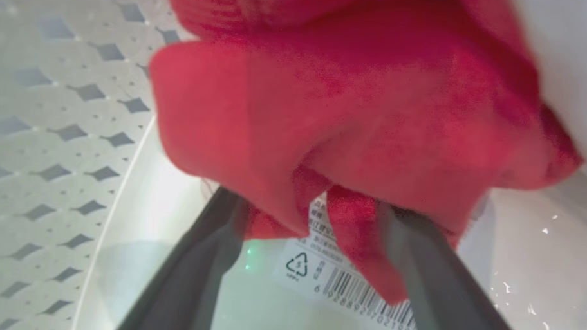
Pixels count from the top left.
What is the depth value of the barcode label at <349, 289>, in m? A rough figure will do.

0.13 m

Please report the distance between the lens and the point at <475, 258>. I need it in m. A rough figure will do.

0.11 m

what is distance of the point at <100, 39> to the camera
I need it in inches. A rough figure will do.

4 in

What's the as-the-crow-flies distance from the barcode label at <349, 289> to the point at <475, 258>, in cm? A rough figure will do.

5 cm

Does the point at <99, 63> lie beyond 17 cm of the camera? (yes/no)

No

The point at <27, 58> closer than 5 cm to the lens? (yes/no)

No

